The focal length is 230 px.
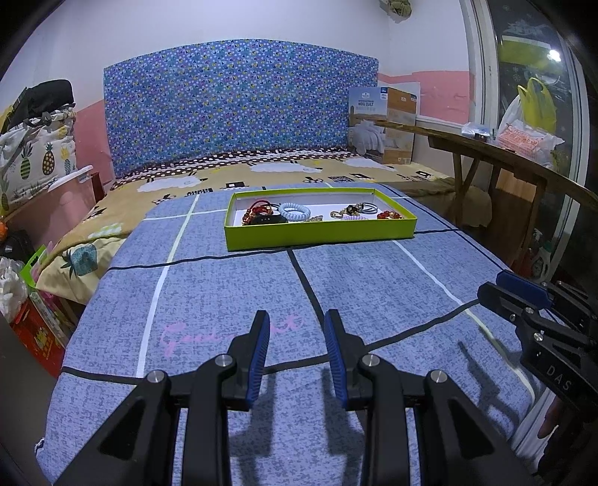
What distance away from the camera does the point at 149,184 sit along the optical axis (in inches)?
35.66

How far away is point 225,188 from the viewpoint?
0.77 metres

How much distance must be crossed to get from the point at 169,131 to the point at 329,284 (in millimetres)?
1459

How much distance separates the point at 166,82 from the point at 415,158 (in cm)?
173.6

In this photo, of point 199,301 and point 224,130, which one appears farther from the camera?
point 224,130

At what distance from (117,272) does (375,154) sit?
1.48 m

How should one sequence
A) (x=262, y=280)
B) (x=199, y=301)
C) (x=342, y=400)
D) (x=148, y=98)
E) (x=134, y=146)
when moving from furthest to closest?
(x=134, y=146), (x=148, y=98), (x=262, y=280), (x=199, y=301), (x=342, y=400)

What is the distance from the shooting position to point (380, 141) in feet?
4.07

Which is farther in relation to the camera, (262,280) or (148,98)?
(148,98)

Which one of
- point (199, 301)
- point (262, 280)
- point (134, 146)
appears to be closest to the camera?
point (199, 301)

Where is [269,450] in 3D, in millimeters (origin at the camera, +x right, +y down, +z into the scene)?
(-15, 113, 99)

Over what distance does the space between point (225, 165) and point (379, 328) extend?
118.6 centimetres

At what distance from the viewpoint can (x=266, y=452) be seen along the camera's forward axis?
9.7 centimetres

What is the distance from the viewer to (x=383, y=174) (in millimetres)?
1026

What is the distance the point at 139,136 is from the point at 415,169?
1736 mm

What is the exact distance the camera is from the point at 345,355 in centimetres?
8.2

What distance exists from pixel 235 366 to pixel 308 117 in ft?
5.41

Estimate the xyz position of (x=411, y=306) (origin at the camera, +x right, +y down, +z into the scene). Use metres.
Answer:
(0.115, 0.049, 0.205)

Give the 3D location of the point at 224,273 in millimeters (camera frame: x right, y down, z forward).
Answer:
(-79, 19, 247)

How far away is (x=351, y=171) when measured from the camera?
1.03 metres

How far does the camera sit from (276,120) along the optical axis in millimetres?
1326

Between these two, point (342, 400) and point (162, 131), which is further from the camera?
point (162, 131)

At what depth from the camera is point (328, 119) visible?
4.666ft
